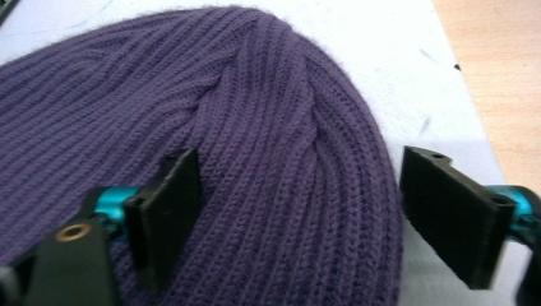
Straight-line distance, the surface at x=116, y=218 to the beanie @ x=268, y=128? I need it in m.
0.051

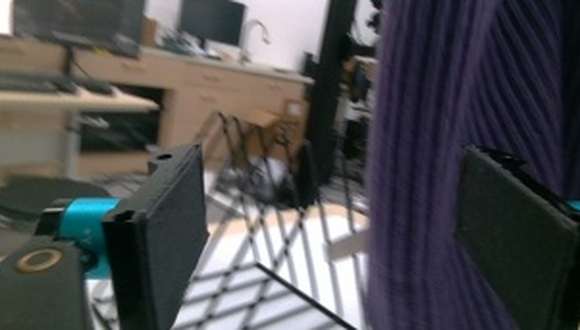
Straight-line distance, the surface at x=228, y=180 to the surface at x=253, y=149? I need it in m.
0.723

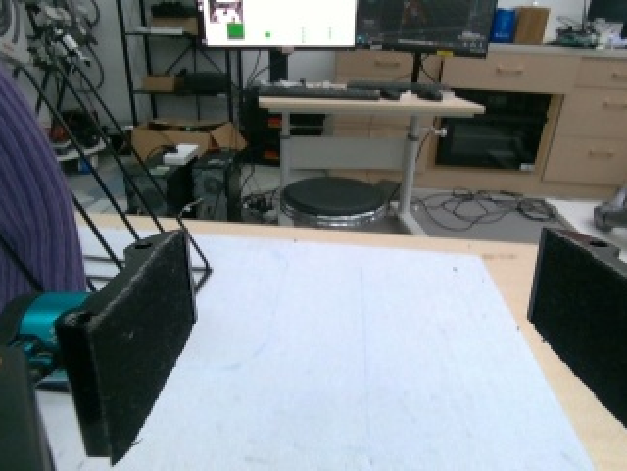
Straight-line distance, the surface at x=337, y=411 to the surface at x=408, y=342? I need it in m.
0.087

